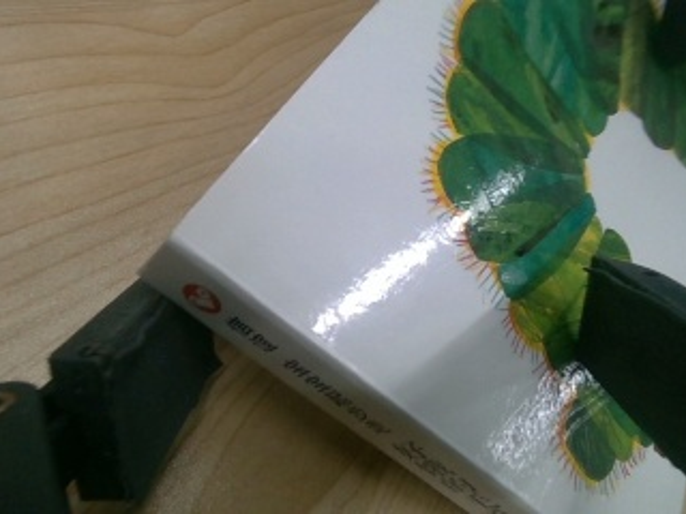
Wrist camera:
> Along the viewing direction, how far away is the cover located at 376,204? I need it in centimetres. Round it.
That's 8 cm.
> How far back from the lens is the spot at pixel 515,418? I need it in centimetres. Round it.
8 cm.
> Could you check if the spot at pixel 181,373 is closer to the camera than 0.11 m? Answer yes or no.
yes
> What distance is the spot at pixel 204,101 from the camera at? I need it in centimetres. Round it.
It's about 15 cm away.
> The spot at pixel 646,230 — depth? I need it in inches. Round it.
That's 4 in.
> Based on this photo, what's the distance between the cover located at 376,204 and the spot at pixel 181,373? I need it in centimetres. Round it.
Somewhere around 4 cm.
